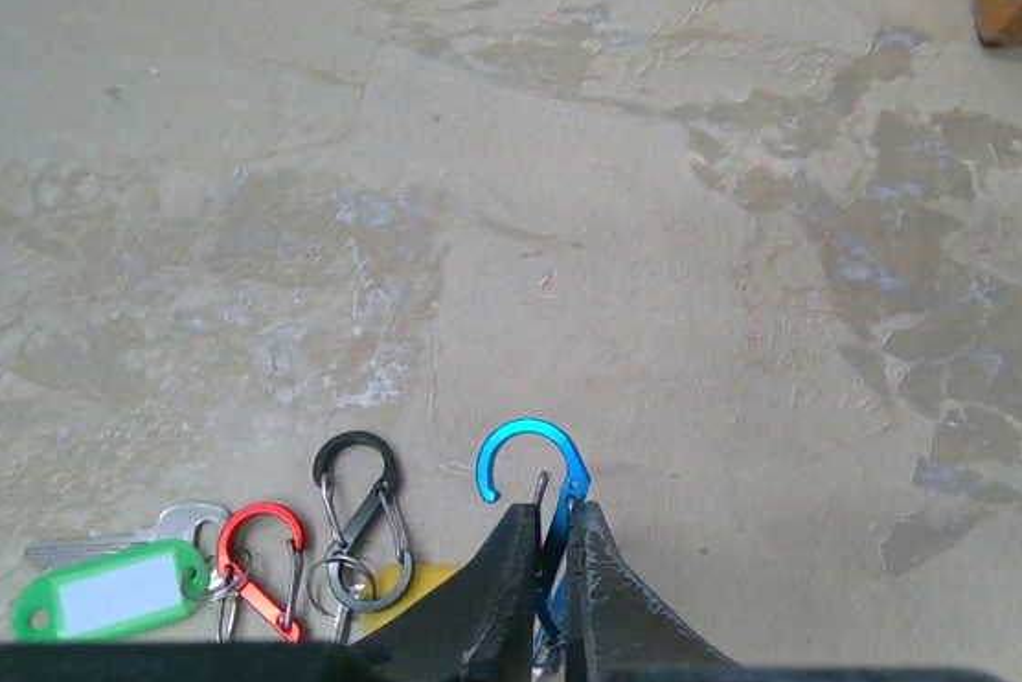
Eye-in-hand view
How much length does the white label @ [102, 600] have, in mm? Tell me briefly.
Judging from the image, the white label @ [102, 600] is about 30 millimetres long.

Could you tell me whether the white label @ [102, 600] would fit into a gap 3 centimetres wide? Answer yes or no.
yes

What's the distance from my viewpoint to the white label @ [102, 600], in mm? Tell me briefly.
Measured from the camera, the white label @ [102, 600] is 185 millimetres away.

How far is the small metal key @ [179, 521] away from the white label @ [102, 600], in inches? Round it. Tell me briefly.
Between the small metal key @ [179, 521] and the white label @ [102, 600], the distance is 1 inch.

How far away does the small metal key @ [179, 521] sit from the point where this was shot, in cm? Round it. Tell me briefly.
The small metal key @ [179, 521] has a depth from the camera of 19 centimetres.

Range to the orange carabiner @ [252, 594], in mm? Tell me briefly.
The camera is separated from the orange carabiner @ [252, 594] by 187 millimetres.

